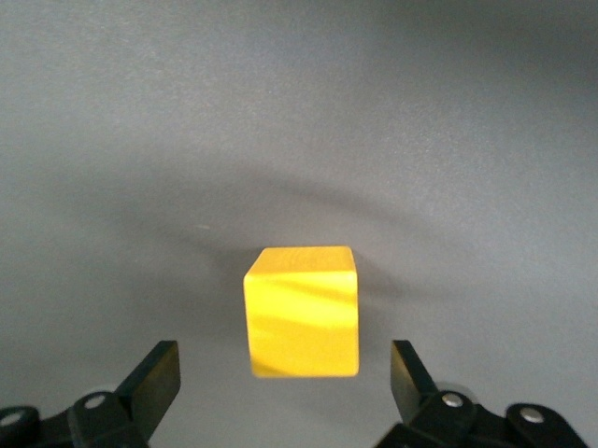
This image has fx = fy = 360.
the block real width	4.8 cm
